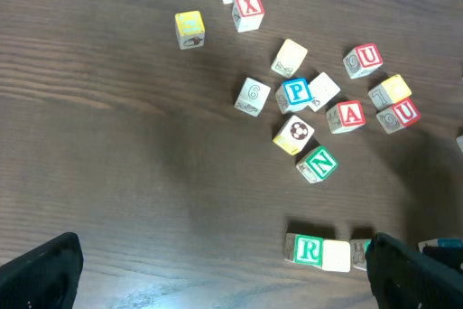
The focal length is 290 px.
Input: If y increases upward from the bottom of the image, is the y of the pale yellow-faced cube @ (x=189, y=28) minus the y of the green-lettered stray cube @ (x=316, y=165) positive or negative?
Output: Positive.
Input: Compared with the spot now at the image centre, does the green-lettered stray cube @ (x=316, y=165) slip out of the picture earlier or later when the camera turns left?
Output: Earlier.
Input: To decrease the gap between the pale yellow-faced cube @ (x=189, y=28) and the green-lettered stray cube @ (x=316, y=165) by moving only the pale yellow-faced cube @ (x=189, y=28), do I sweep it right or left in the image?
Output: Right.
